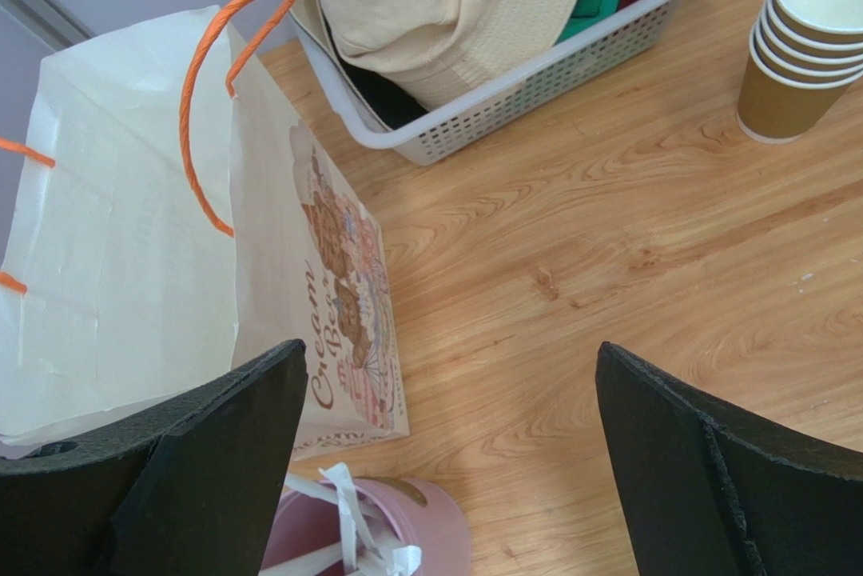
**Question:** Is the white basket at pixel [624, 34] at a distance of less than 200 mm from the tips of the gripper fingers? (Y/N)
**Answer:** N.

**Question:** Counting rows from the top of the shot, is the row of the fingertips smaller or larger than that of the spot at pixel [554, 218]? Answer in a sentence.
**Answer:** The row number is larger for the fingertips.

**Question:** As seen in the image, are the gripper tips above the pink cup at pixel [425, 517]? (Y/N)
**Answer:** Y.

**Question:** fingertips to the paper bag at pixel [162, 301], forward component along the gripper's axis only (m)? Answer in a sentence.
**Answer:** For the fingertips to be even with the paper bag at pixel [162, 301], the arm must advance 0.131 m.

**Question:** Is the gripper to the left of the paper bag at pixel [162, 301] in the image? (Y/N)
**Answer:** N.

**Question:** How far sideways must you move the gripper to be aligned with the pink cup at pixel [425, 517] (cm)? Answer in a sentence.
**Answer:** With respect to the gripper tips, the lateral displacement of the pink cup at pixel [425, 517] is 1.7 cm left.

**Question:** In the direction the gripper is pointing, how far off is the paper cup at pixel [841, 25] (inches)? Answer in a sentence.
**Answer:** Along the tool axis, the paper cup at pixel [841, 25] sits beyond the tool tip by 10.3 in.

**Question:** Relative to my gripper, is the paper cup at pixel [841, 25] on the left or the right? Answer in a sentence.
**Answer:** Aligning the TCP with the paper cup at pixel [841, 25] requires a shift to the right.

